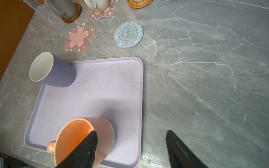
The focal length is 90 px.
1. Relative to the claw's center line in the wrist camera, how far up or down is the orange mug at (x=70, y=138)? Report lengths in mm.
102 down
2. how much do we shift the wrist sideways to center the fingers on the orange mug at (x=70, y=138)
Report lengths in mm.
127 to the left
3. Robot self-check: advance 100 mm in gripper direction; still short of the orange mug at (x=70, y=138)? Yes or no?
no
